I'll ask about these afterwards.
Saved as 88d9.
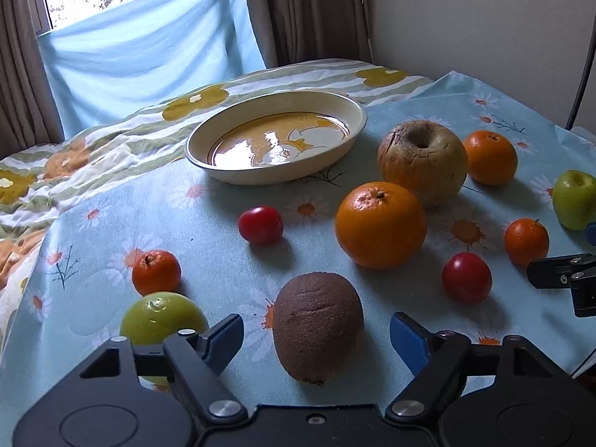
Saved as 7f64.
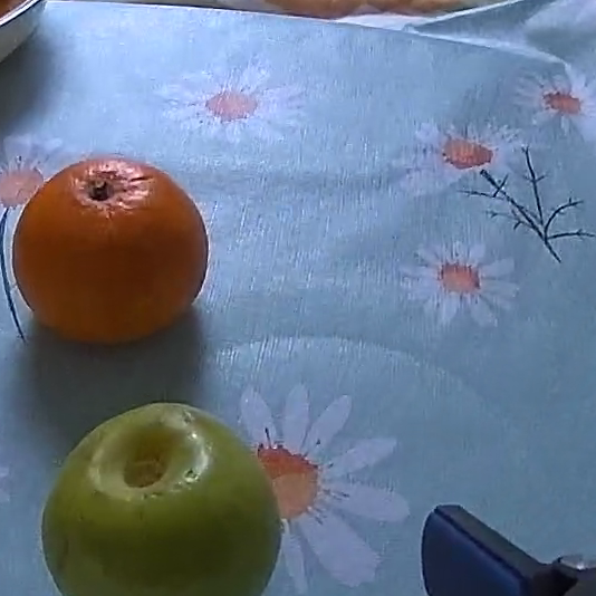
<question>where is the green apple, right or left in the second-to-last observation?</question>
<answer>Right</answer>
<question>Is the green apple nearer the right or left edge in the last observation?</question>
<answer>Left</answer>
